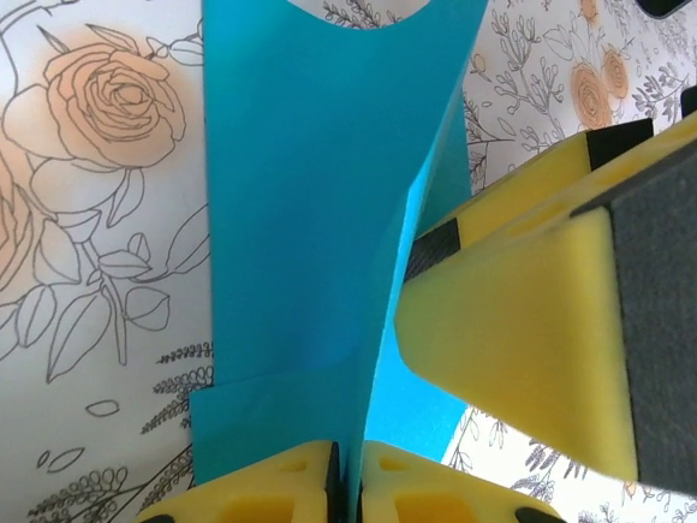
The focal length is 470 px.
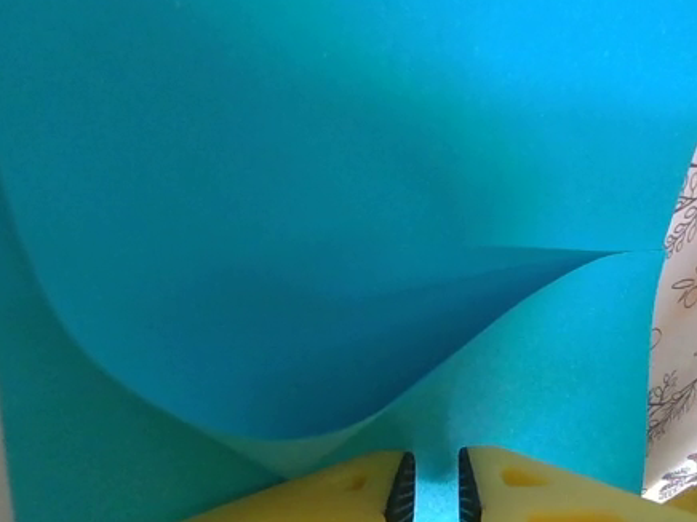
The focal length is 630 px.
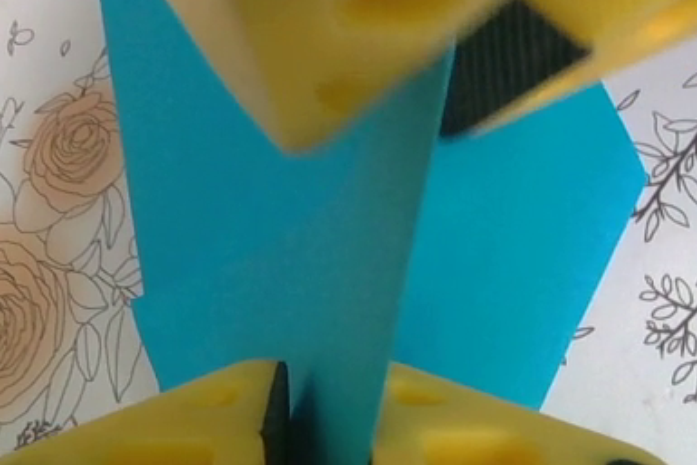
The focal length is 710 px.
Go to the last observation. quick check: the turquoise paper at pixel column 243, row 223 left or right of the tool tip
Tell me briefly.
Left for the turquoise paper at pixel column 243, row 223.

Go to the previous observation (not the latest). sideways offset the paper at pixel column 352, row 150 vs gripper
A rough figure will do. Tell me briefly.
Best guess: 1 cm to the left.

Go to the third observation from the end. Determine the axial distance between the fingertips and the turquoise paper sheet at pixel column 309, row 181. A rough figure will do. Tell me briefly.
The turquoise paper sheet at pixel column 309, row 181: 5 cm.

